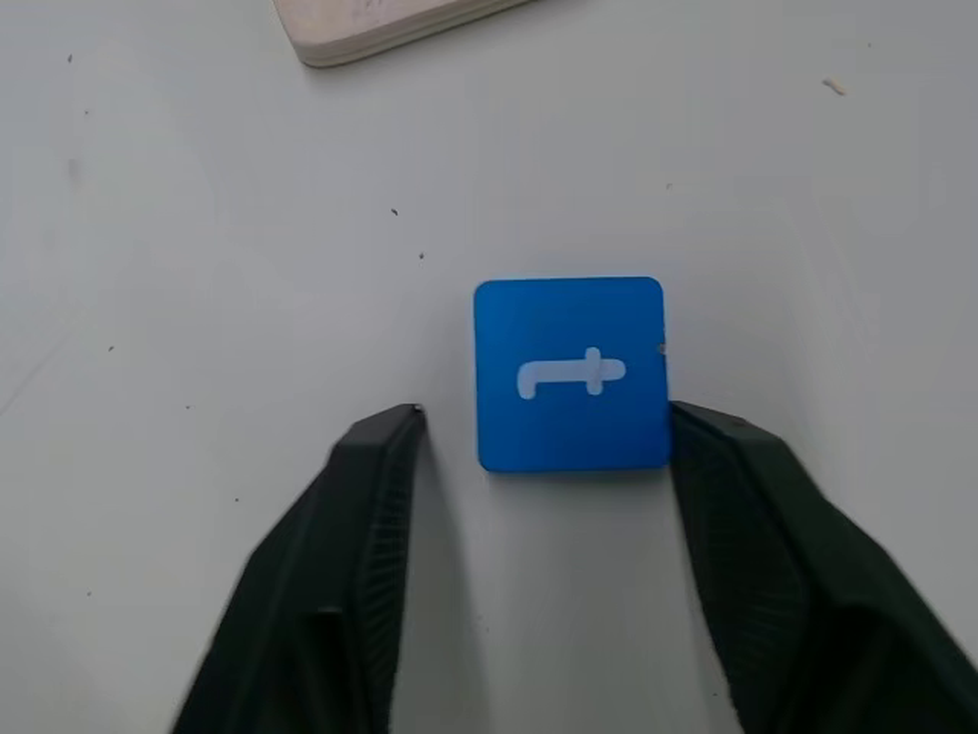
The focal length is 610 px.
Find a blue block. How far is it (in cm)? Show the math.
Position in the image: (572, 393)
Opposite edges: (569, 280), (574, 468)
Span in pixels = √((574 − 569)² + (468 − 280)²) = 188 px
True span ≈ 3.0 cm
Depth = focal length × true span ÷ span in pixels = 610 × 3.0 ÷ 188 = 9.7 cm
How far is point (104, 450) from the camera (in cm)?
10.7
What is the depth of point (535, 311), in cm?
9.7
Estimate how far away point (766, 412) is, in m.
0.105
